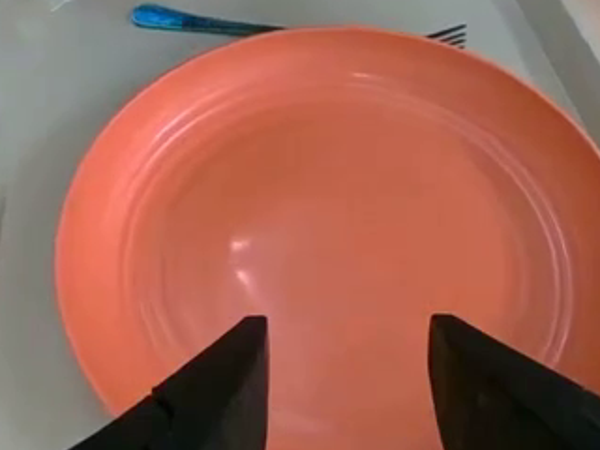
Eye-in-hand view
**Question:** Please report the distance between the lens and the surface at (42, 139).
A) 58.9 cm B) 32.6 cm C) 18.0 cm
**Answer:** B

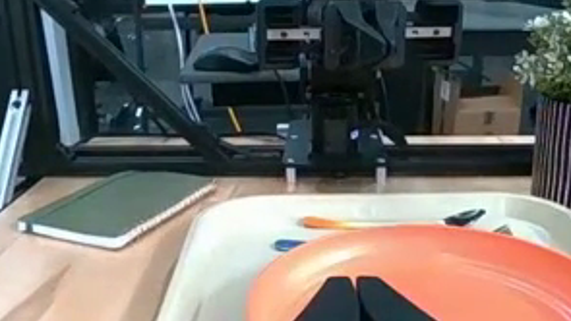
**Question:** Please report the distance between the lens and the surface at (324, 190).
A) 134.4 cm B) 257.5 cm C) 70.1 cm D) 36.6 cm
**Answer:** C

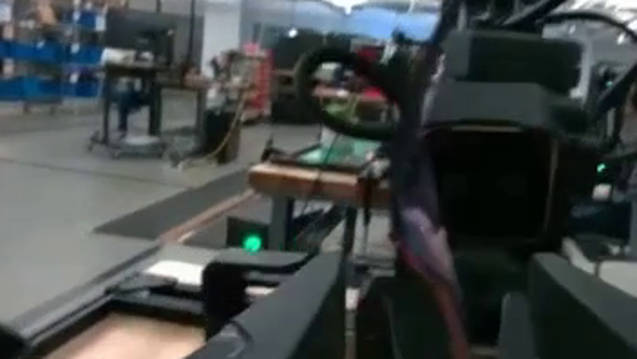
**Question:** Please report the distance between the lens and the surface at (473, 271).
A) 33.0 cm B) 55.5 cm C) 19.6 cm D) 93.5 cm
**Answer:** C

